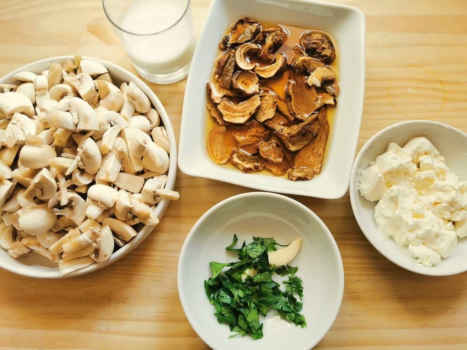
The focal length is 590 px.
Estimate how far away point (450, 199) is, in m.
0.459
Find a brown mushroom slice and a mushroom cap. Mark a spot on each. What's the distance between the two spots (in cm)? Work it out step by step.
Brown mushroom slice: pixel (315, 146), depth ≈ 49.0 cm
Mushroom cap: pixel (37, 219), depth ≈ 43.7 cm
Gap across the image ≈ 22.1 cm
Depth gap = 49.0 - 43.7 = 5.3 cm
Straight-line distance = √(gap across the image² + depth gap²) = √(22.1² + 5.3²) = 22.7 cm
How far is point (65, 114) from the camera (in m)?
0.435
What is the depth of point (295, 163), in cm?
49.3
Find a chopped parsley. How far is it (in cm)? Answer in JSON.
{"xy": [252, 289], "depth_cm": 46.5}
